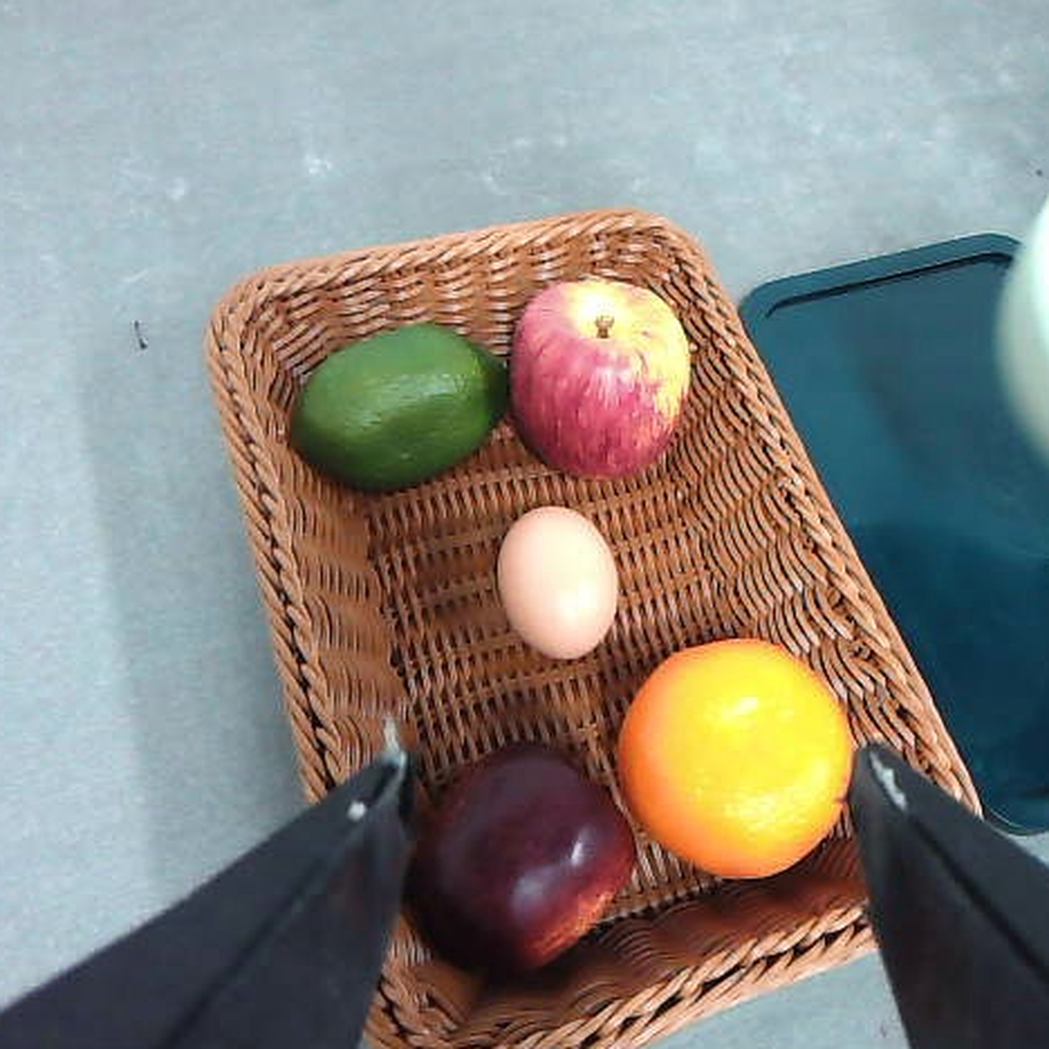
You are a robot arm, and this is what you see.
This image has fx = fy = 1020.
I'm trying to figure out if the red apple at (521,861) or the green lime-like fruit at (397,406) is closer to the camera. Which? Answer: the red apple
Quick question, how long is the green lime-like fruit at (397,406)? Answer: 8.1cm
Is the green lime-like fruit at (397,406)'s width under 4.4cm? Answer: no
Quick check: width of the red apple at (521,861)? Answer: 5.8cm
Give me the width of the egg at (557,579), please. Answer: 4.3cm
What is the distance between the camera and the egg at (557,579)? Answer: 36.1cm
